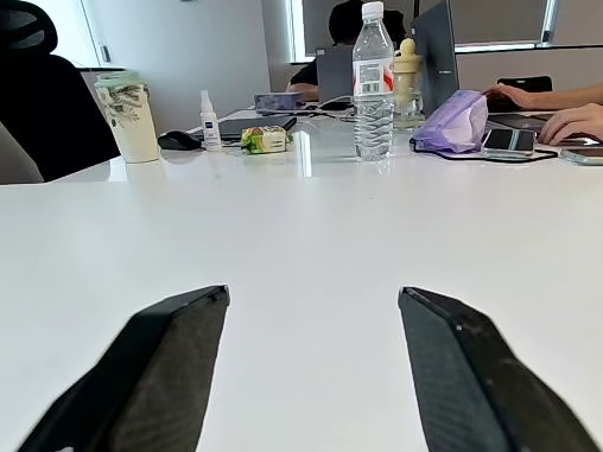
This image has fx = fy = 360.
How wide does the cup measure?
=> 2.9 inches.
Distance, the purple mask at pixel (452,123) to the small spray bottle at pixel (211,119)?
=> 18.6 inches.
